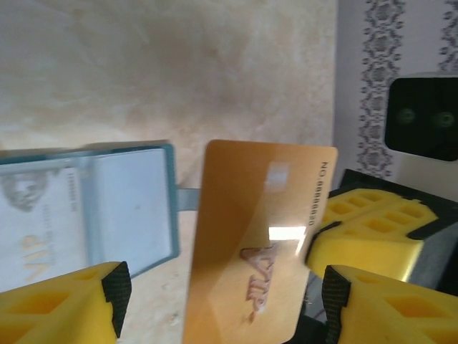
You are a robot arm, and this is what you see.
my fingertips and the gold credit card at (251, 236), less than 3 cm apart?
yep
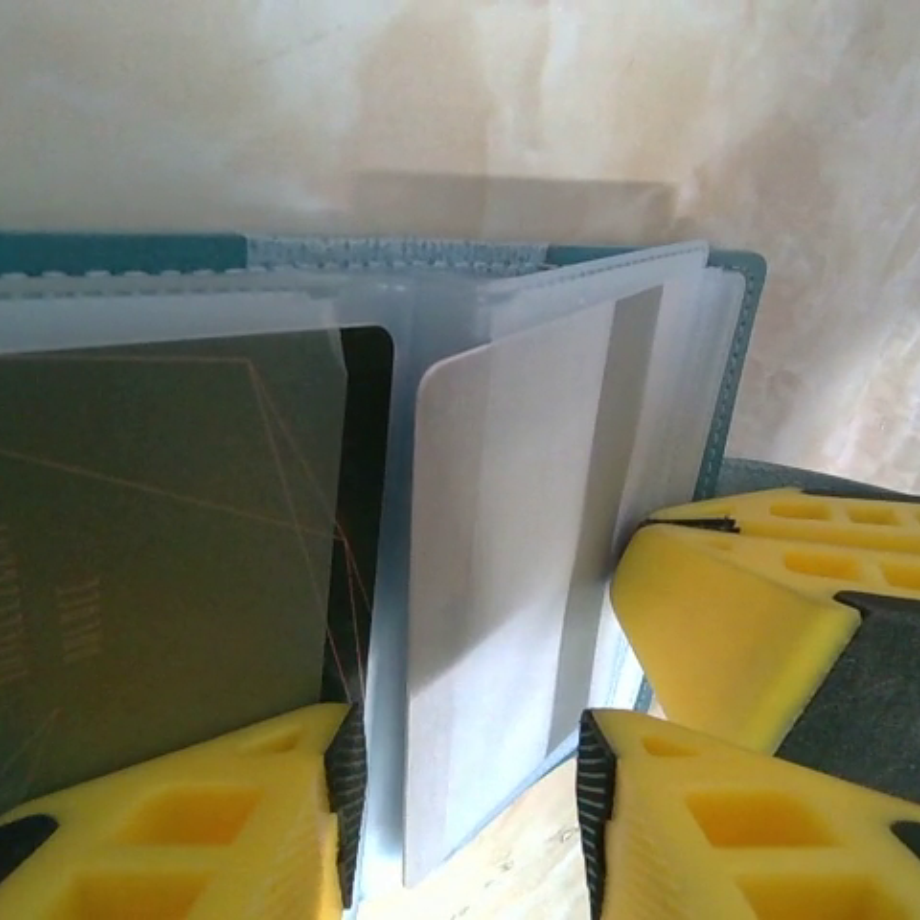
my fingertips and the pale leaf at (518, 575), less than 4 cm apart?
yep
